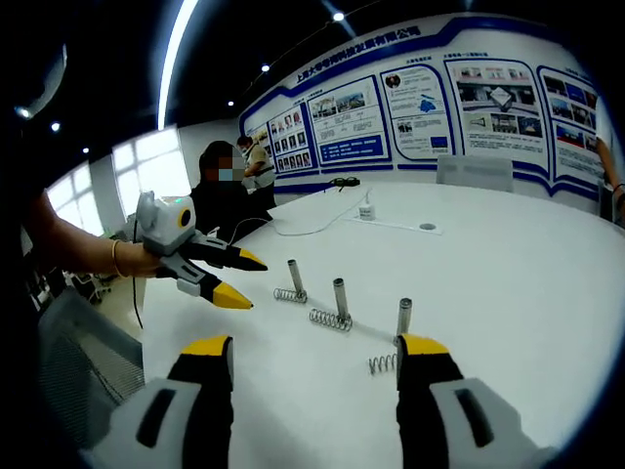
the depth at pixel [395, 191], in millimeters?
approx. 814 millimetres
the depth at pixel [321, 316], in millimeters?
approx. 244 millimetres
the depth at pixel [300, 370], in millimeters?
approx. 177 millimetres
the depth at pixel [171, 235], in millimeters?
approx. 206 millimetres
